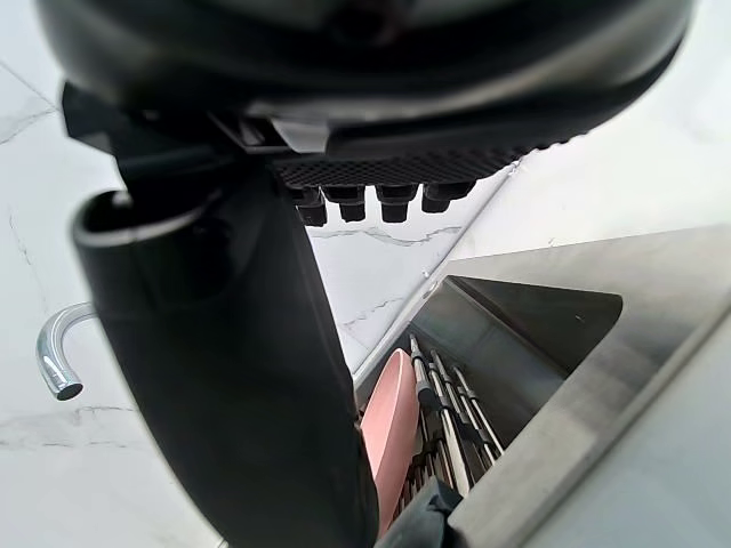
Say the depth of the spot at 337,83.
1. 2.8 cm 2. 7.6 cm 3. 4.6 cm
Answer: 3
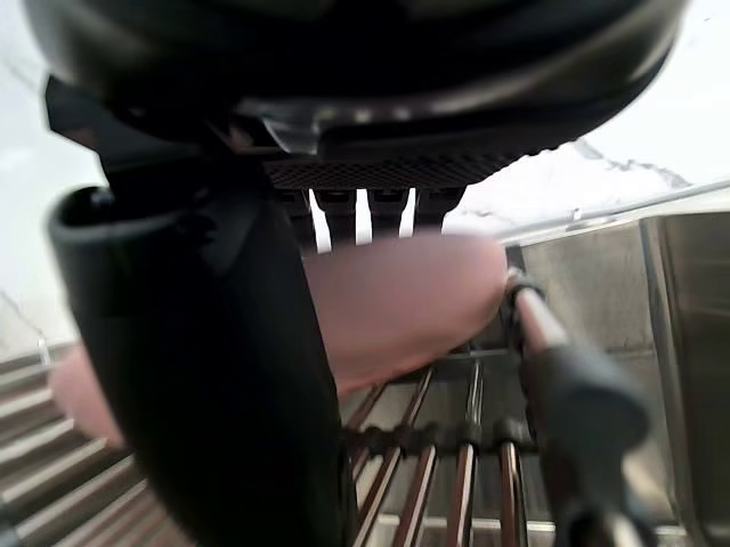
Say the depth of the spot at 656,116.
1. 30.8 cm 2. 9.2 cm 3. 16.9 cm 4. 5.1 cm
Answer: 1
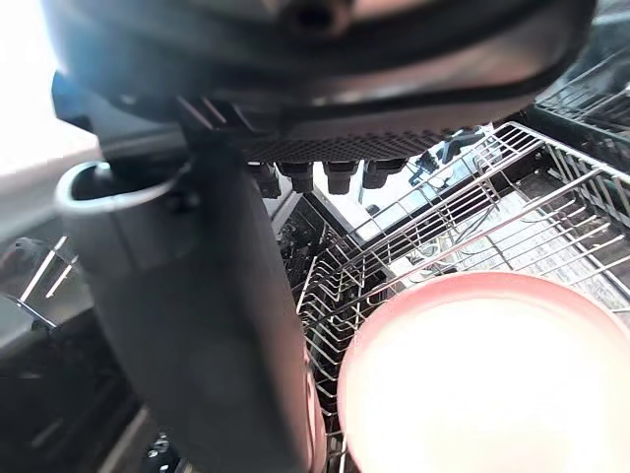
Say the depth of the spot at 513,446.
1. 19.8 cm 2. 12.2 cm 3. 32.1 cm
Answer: 1
